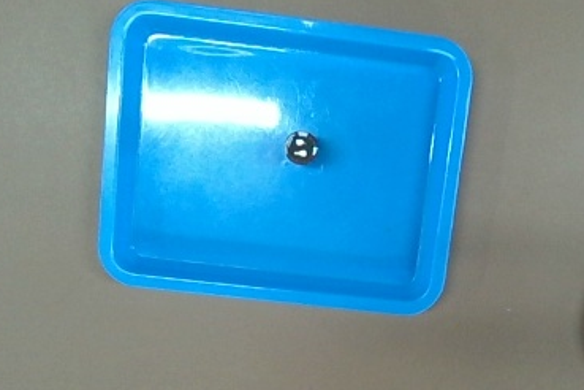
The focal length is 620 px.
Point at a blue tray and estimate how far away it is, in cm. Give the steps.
Position in the image: (200, 203)
Edge pixels: (105, 139), (459, 178)
Apparent size = √((459 - 105)² + (178 - 139)²) = 356 px
Physical size ≈ 33.4 cm
Distance from the camera = focal length · physical size / apparent size = 620 · 33.4 / 356 = 58.2 cm
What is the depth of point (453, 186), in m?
0.588
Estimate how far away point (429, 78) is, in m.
0.598
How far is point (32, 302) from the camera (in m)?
0.610
